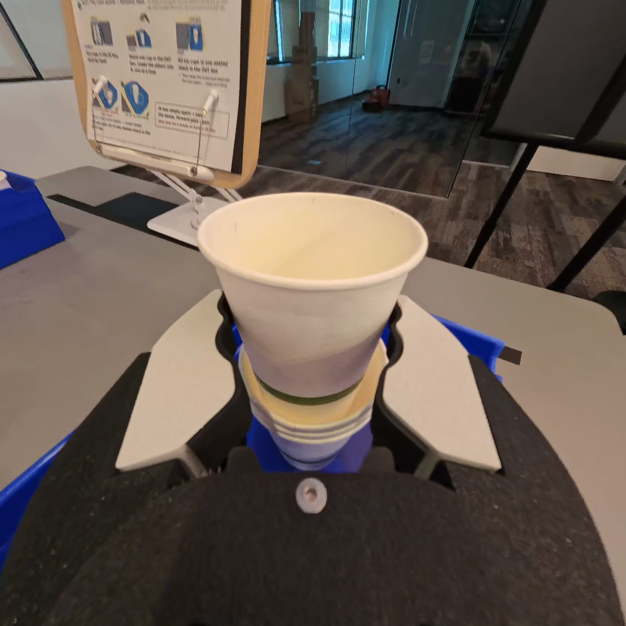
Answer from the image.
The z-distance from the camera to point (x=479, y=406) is 71 millimetres.
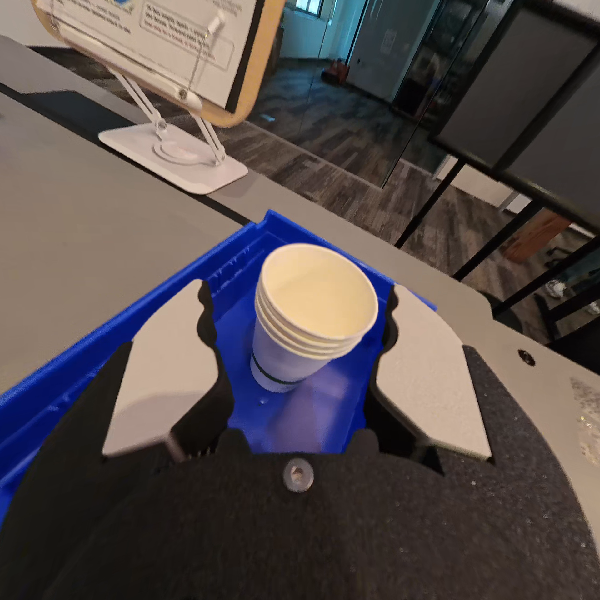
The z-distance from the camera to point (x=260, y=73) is 303 millimetres.
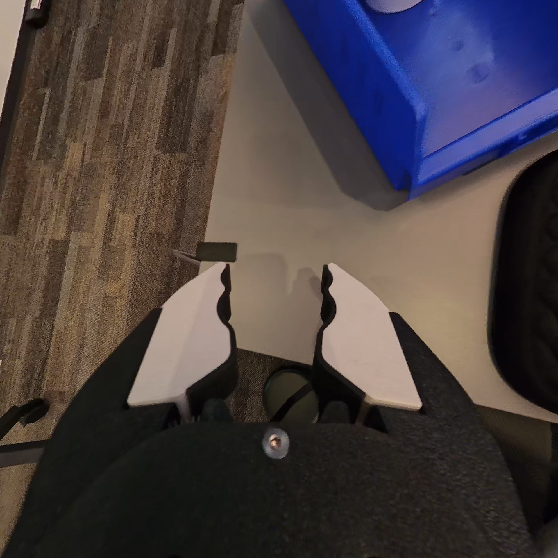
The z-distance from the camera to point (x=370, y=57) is 123 millimetres.
